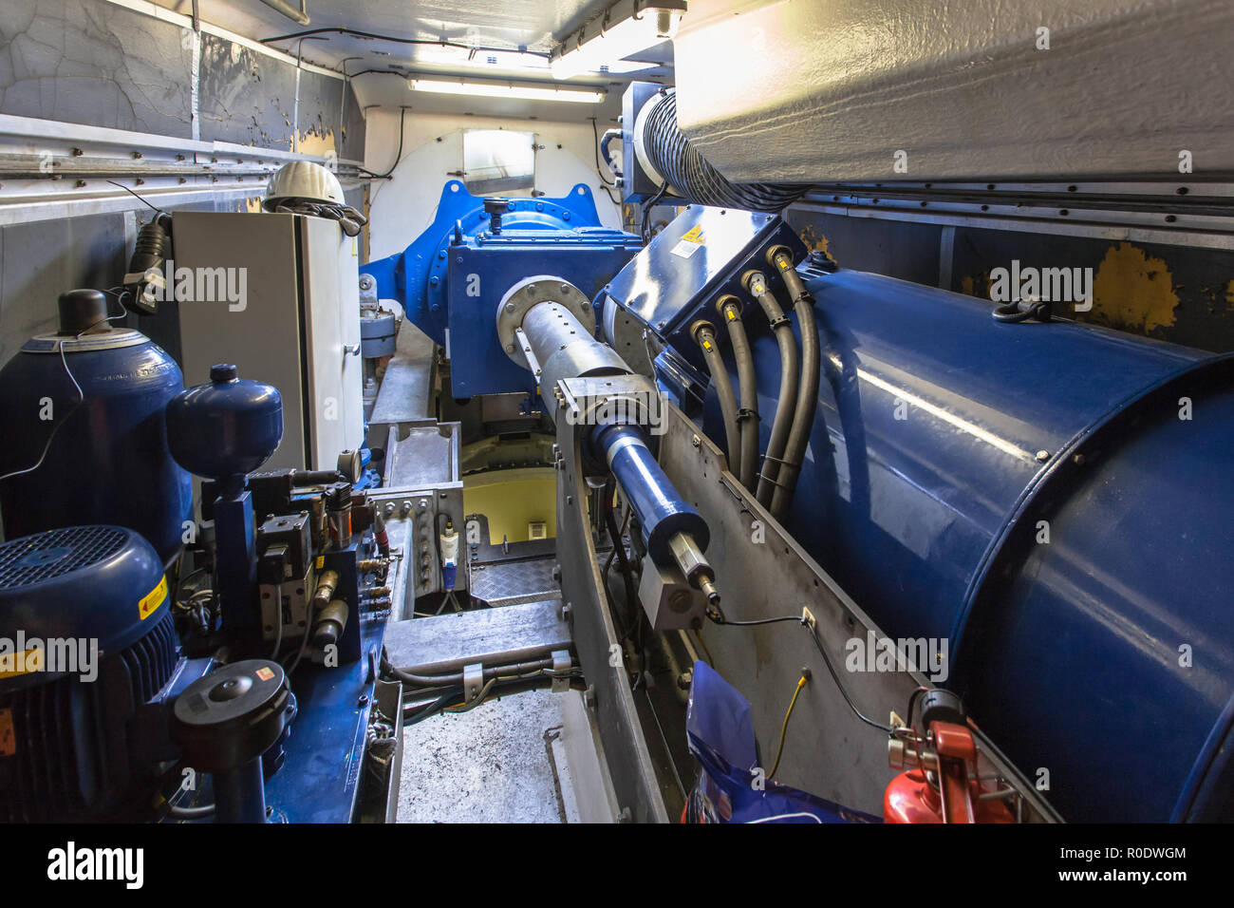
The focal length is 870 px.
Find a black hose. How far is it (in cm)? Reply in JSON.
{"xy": [805, 390], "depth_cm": 197.8}
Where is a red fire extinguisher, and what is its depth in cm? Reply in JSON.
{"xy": [944, 785], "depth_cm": 117.8}
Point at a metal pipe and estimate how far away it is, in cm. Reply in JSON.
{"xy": [622, 439], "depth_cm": 212.9}
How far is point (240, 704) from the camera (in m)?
1.425
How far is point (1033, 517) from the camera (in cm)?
147.3
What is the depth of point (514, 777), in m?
2.143
